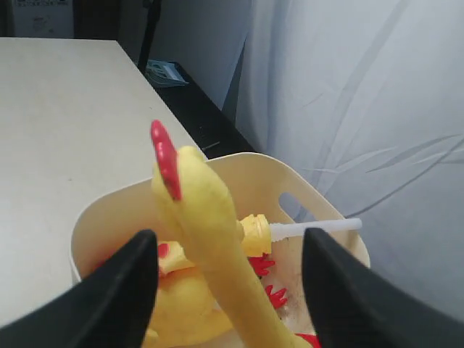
finger alignment to the rubber chicken near <193, 199> (metres): 0.015 left, 0.003 up
tool tip to the rubber chicken near <193, 199> along axis (metres): 0.033
